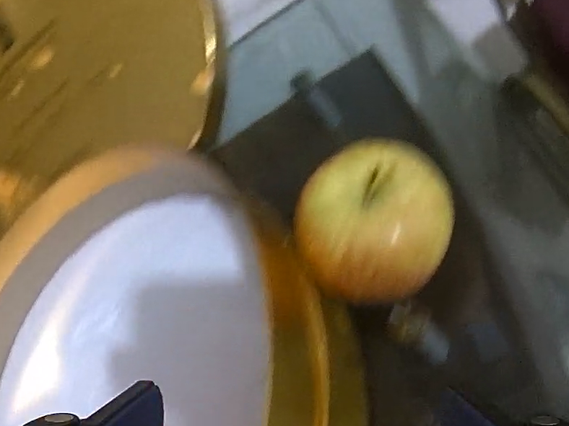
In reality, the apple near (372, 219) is 0.081 m wide.
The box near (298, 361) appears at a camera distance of 0.229 m.
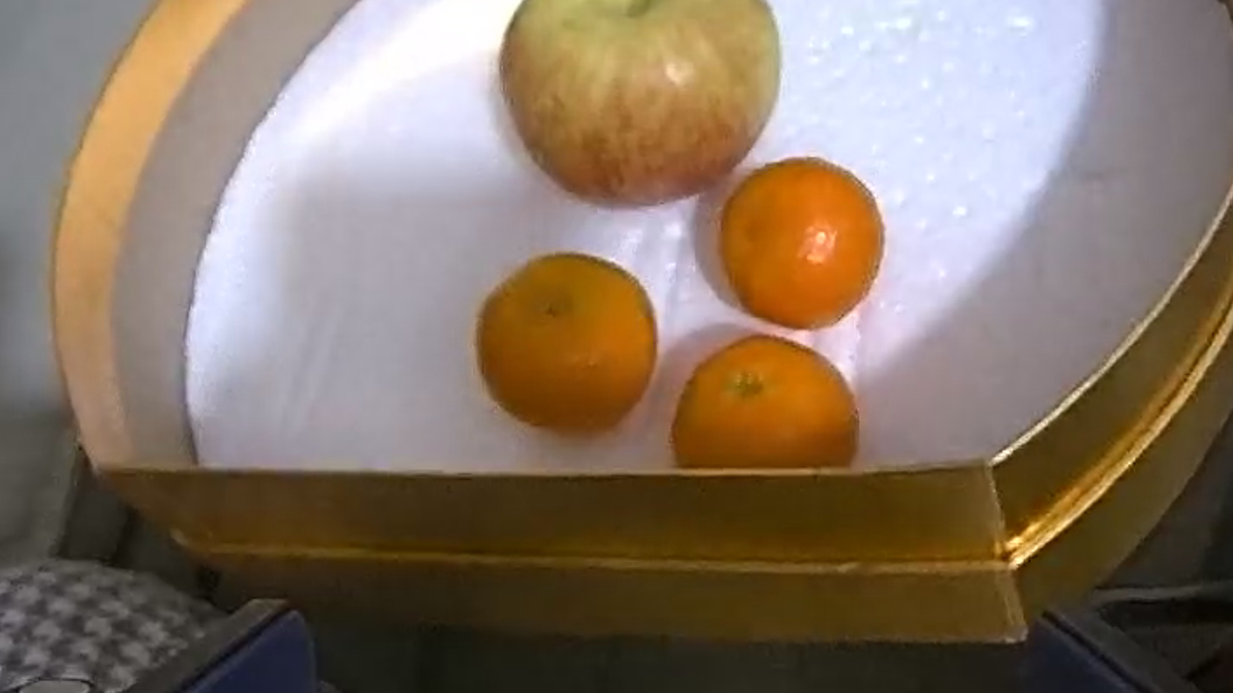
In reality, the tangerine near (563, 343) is 0.047 m wide.
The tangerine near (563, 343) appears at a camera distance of 0.326 m.
